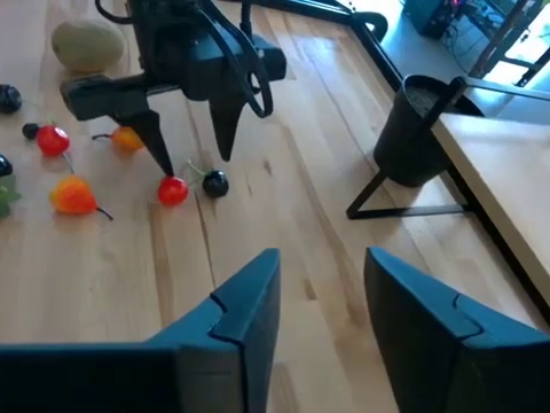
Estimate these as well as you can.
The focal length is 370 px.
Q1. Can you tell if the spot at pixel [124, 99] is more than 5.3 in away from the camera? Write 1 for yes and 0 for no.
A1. 1

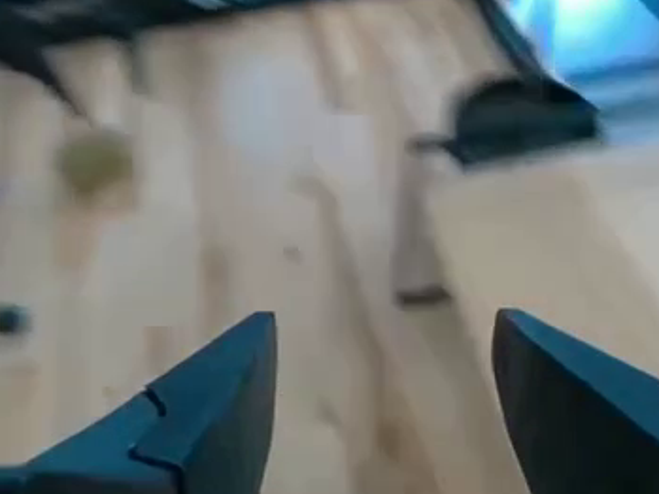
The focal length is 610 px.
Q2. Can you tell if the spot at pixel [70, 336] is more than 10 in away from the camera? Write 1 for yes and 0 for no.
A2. 1

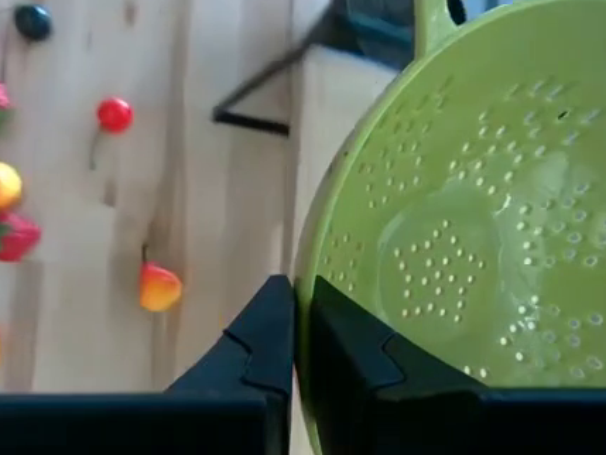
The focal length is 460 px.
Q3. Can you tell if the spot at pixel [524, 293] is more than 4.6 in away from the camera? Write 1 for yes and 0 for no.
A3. 1

